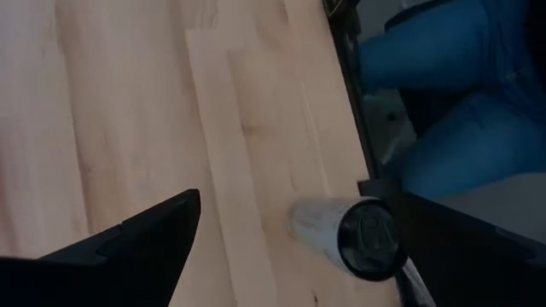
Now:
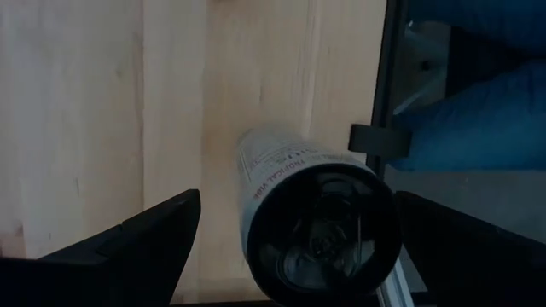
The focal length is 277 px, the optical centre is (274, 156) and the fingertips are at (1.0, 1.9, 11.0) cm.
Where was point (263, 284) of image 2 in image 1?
[355, 274]
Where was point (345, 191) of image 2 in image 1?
[373, 213]
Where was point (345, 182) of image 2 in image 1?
[371, 209]
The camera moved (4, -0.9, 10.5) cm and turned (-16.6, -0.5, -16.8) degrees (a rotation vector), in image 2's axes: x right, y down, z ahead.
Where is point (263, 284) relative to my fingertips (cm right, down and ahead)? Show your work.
Same point in image 1: (355, 274)
Lens distortion: small
Without the rotation = (355, 274) rotated by (16.6, 0.5, 16.8) degrees = (327, 205)
Shift in y = 205 - 284 = -79 px
Pixels from centre = 205 - 156 = 49 px
Depth = (focal length × move down - pixels from centre × move ahead) / shift = (277 × (-0.9) - 49 × 10.5) / (-79) = (-249.3 - 514.5) / (-79) = -763.8 / (-79) = 9.7 cm
Right of the camera = (x - centre x) × depth / focal length = (263 - 274) × 9.7 / 277 = -0.4 cm
Down from the camera = (y - centre y) × depth / focal length = (284 - 156) × 9.7 / 277 = 4.5 cm
Offset = (right, down, depth) - fingertips = (-0.4, 4.5, 9.7) - (1.0, 1.9, 11.0) = (-1.4, 2.6, -1.3) cm
If I closed now, would that point be between the fingertips? no
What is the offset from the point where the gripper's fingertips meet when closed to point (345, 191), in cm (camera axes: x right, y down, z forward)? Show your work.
Same point in image 1: (373, 213)
Lens distortion: small
Without the rotation = (373, 213) rotated by (16.6, 0.5, 16.8) degrees = (364, 159)
Shift in y = 159 - 191 = -32 px
Pixels from centre = 159 - 156 = 3 px
Depth = (focal length × move down - pixels from centre × move ahead) / shift = (277 × (-0.9) - 3 × 10.5) / (-32) = (-249.3 - 31.5) / (-32) = -280.8 / (-32) = 8.8 cm
Right of the camera = (x - centre x) × depth / focal length = (345 - 274) × 8.8 / 277 = 2.3 cm
Down from the camera = (y - centre y) × depth / focal length = (191 - 156) × 8.8 / 277 = 1.1 cm
Offset = (right, down, depth) - fingertips = (2.3, 1.1, 8.8) - (1.0, 1.9, 11.0) = (1.3, -0.8, -2.2) cm
If I closed now, would that point be between the fingertips? maybe
